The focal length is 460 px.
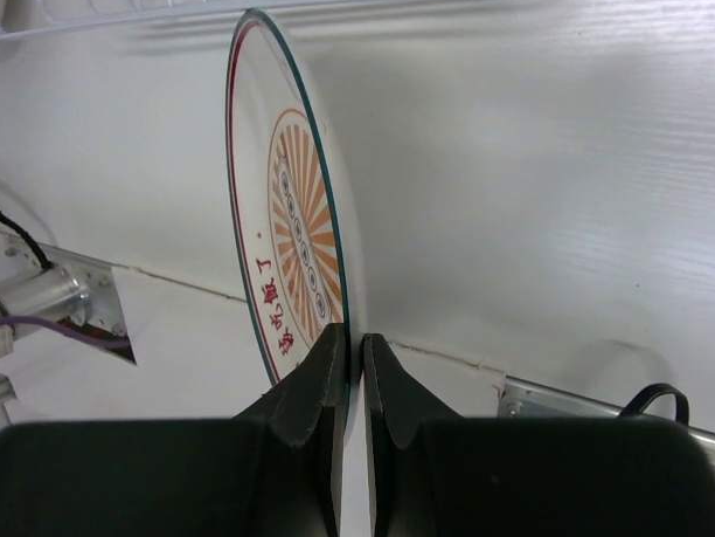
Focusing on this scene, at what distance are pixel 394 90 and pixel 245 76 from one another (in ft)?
0.33

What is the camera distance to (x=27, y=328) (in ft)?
1.60

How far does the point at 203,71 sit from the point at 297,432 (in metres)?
0.33

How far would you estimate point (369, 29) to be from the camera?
26.8 cm

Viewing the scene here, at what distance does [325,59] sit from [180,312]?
0.933ft

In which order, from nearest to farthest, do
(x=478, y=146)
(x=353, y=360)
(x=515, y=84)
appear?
(x=353, y=360) < (x=515, y=84) < (x=478, y=146)

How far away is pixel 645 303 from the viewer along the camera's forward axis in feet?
0.82

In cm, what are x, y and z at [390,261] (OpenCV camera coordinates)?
(2.3, -0.5, 31.9)

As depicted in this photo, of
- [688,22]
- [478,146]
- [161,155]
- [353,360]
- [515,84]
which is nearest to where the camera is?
[353,360]

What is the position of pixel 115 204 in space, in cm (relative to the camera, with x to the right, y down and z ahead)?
(-23.5, -6.2, 44.5)

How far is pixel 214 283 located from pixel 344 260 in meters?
0.30

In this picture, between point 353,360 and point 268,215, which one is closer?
point 353,360

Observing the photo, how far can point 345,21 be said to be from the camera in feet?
0.90

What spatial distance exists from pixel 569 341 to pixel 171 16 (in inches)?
13.83

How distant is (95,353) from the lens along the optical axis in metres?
0.57

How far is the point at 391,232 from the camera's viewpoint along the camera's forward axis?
0.31m

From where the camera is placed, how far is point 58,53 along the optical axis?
0.40 m

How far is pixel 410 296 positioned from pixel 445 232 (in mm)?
55

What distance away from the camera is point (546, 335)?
0.28 m

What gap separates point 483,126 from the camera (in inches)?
10.16

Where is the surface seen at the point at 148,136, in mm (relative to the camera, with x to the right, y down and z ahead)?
(-176, -111, 387)

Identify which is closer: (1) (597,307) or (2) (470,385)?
(1) (597,307)
